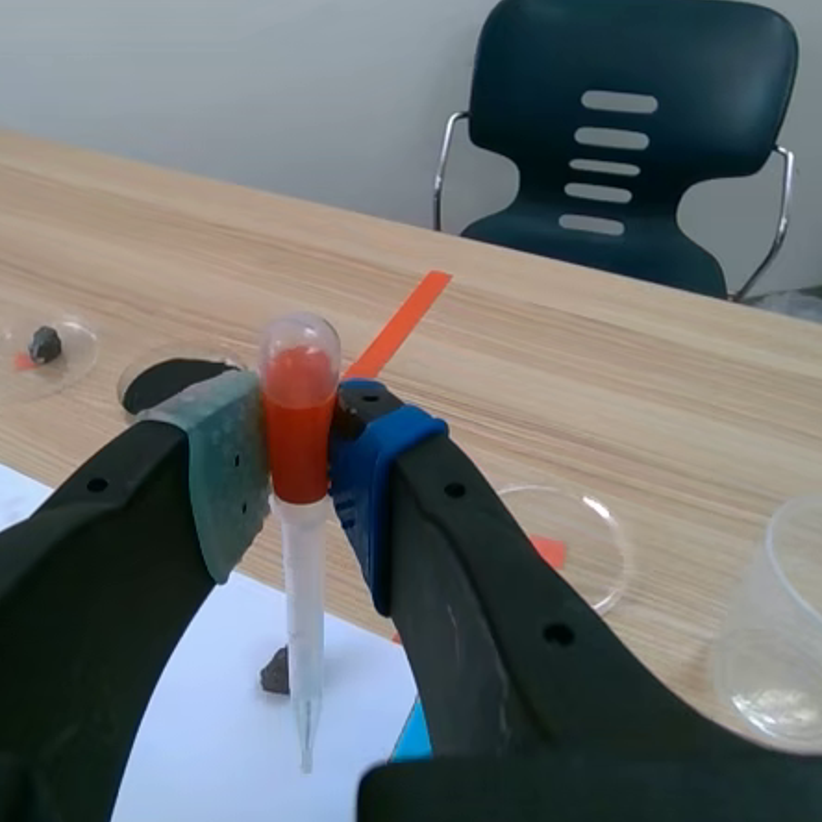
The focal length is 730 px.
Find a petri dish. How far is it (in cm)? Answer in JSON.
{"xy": [574, 532], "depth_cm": 40.7}
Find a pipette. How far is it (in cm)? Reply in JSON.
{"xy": [300, 474], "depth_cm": 11.3}
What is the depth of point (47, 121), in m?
1.153
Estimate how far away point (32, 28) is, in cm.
105.6
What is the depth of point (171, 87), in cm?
117.3
